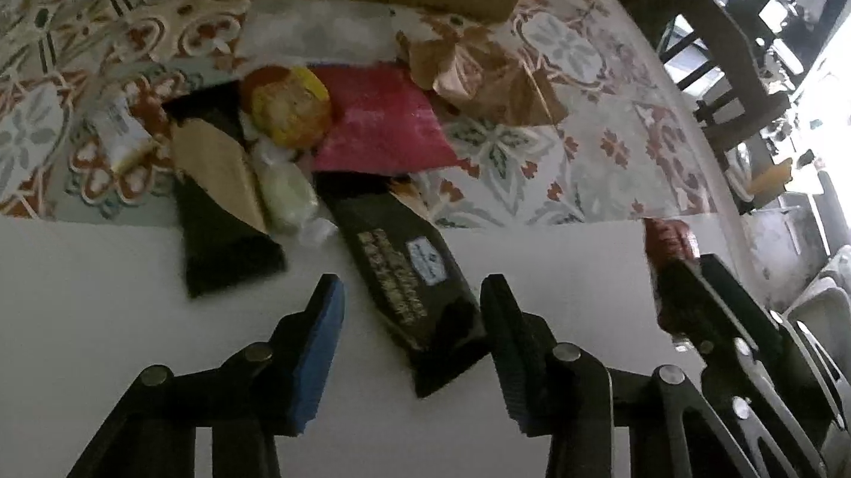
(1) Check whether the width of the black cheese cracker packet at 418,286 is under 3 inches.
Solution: yes
